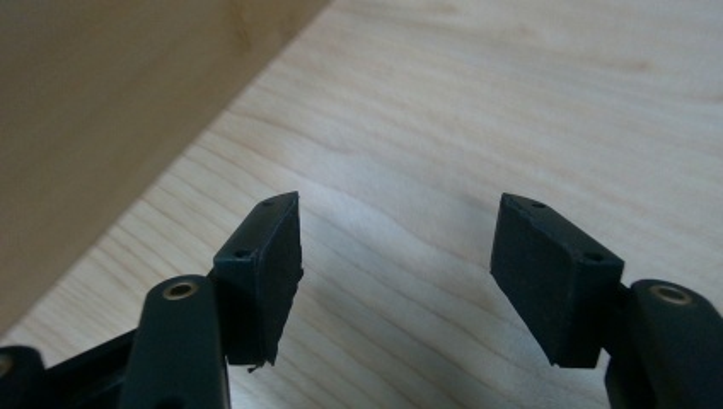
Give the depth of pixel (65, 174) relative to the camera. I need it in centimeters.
11.0
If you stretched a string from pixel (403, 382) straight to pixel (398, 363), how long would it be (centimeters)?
0.5
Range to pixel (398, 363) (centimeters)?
10.4
